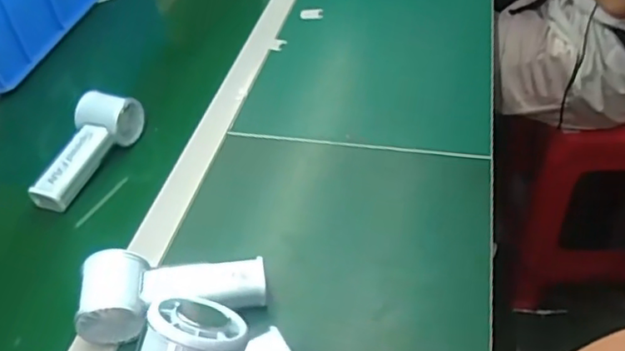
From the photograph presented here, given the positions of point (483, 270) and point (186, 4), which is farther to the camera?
point (186, 4)

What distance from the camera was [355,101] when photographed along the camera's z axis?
106.3 cm

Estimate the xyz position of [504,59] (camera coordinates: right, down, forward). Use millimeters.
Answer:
(349, -211, 1048)

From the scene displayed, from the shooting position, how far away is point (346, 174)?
633 mm

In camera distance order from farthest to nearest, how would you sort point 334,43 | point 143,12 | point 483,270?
point 143,12 → point 334,43 → point 483,270

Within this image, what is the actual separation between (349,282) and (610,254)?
3.123 feet

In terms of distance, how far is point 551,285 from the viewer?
1.287 metres

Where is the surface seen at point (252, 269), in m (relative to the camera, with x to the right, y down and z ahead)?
(-0.051, 0.080, 0.502)

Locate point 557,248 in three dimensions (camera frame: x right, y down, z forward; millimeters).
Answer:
(527, 156, 1260)

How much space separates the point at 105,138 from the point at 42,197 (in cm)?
9.2

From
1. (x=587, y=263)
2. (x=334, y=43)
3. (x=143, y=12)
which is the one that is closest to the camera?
(x=334, y=43)

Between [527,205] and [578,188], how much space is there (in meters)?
0.134

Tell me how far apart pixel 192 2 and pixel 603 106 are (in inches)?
31.29

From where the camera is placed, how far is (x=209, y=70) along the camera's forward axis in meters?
1.283

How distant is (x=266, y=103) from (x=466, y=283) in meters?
0.608

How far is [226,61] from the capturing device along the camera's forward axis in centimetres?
128.5

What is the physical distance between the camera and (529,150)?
118.7cm

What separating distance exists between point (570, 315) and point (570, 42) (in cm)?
64.6

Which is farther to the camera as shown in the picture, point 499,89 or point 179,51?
point 179,51

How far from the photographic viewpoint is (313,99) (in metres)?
1.050

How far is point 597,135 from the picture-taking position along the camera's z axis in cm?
105.6

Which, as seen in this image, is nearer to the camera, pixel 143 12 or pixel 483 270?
pixel 483 270

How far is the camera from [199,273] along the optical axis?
49.6 cm
